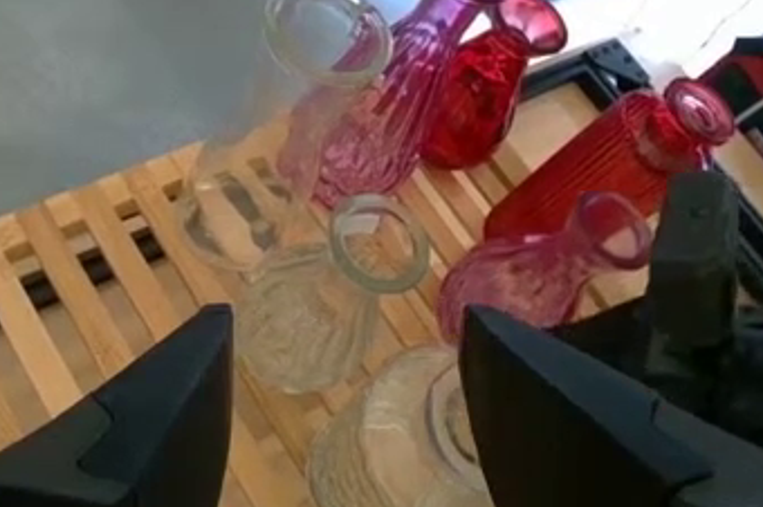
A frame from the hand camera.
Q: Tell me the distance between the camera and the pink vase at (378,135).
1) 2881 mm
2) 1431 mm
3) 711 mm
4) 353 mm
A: 4)
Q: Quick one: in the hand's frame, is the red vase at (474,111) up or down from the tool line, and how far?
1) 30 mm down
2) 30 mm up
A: 1)
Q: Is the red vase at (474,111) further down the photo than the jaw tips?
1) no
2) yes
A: 1)
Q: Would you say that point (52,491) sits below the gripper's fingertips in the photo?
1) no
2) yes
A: 2)
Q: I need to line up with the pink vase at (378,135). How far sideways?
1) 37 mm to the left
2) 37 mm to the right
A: 2)
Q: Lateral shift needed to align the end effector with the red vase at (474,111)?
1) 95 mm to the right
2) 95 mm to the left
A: 1)
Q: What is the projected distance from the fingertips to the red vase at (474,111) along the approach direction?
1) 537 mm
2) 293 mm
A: 2)
